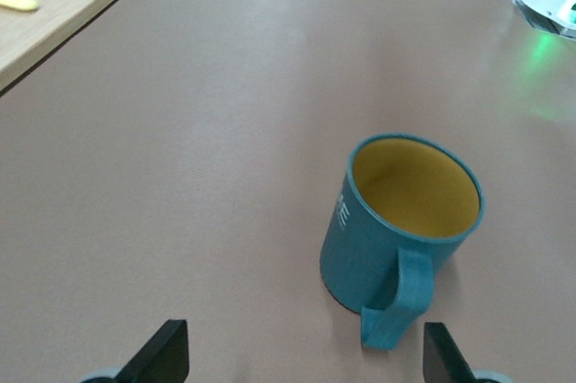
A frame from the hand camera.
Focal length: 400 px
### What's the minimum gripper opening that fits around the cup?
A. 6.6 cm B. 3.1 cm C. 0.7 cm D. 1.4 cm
A

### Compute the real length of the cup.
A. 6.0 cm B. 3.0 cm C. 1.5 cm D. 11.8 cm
D

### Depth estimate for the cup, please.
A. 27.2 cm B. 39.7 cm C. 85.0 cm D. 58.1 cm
A

